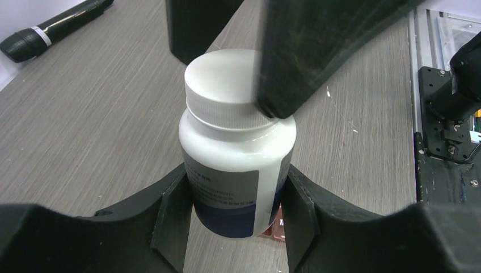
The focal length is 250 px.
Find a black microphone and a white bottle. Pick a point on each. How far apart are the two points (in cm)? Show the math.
Black microphone: pixel (51, 29), depth ≈ 46.7 cm
White bottle: pixel (235, 148), depth ≈ 8.8 cm
Offset across the image ≈ 41.8 cm
Depth offset = 46.7 - 8.8 = 37.9 cm
Straight-line distance = √(offset across the image² + depth offset²) = √(41.8² + 37.9²) = 56.4 cm
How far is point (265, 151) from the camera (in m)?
0.090
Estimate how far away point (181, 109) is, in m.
0.420
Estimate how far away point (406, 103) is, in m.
0.445
